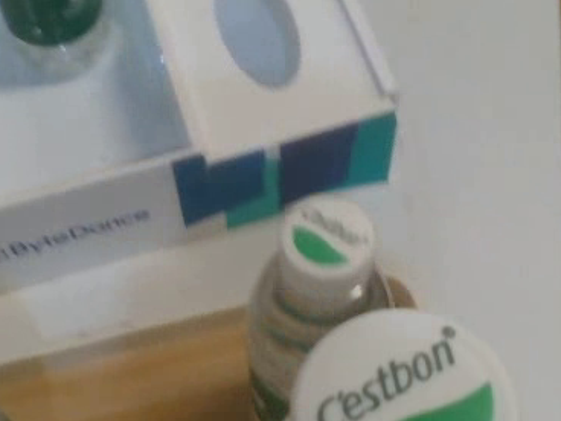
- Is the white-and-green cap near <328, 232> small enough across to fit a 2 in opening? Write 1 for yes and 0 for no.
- 1
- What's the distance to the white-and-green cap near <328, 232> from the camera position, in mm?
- roughly 305 mm
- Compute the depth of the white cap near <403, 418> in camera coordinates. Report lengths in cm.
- roughly 14.5 cm
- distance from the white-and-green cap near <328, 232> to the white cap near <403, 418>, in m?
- roughly 0.168 m
